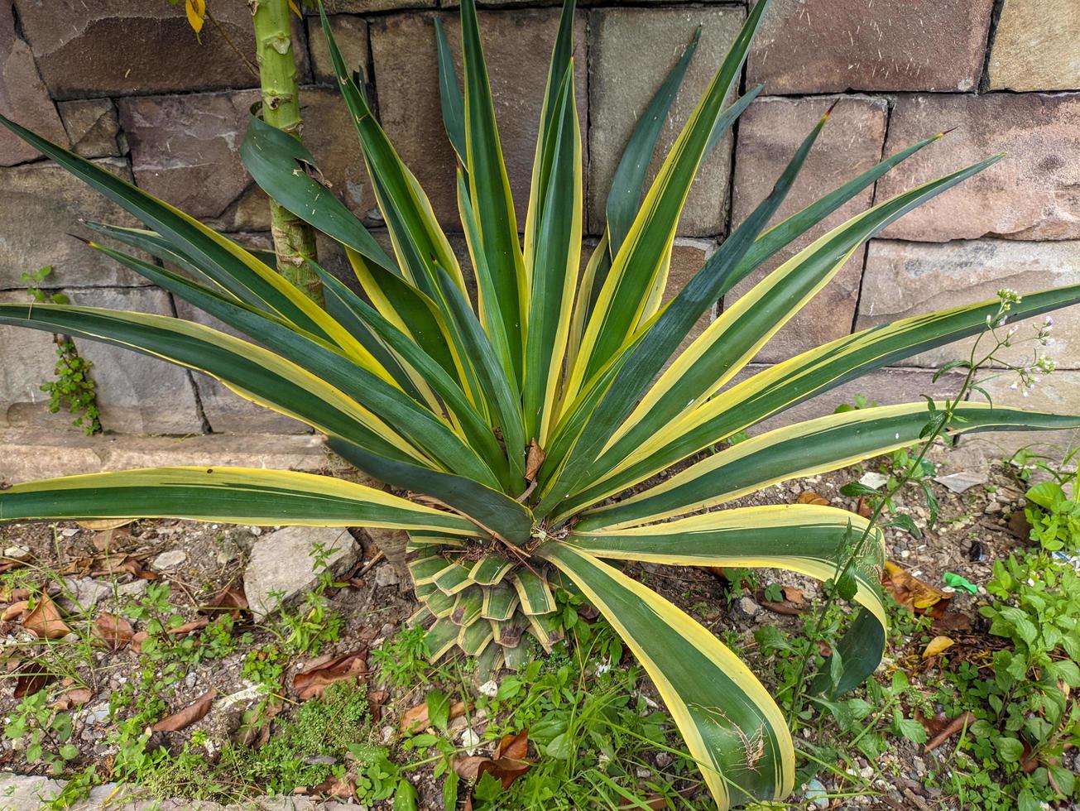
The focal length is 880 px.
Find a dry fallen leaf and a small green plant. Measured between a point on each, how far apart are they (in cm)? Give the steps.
Dry fallen leaf: pixel (498, 761), depth: about 90.7 cm
Small green plant: pixel (67, 364), depth: about 134.9 cm
Offset in the image plane: about 80.7 cm
Depth offset = 134.9 - 90.7 = 44.2 cm
Straight-line distance = sqrt(offset in the image plane^2 + depth offset^2) = sqrt(80.7^2 + 44.2^2) = 92.0 cm
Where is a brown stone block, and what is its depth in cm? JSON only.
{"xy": [811, 184], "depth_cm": 117.9}
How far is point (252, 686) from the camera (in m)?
1.038
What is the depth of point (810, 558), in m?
0.863
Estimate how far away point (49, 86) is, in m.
1.177
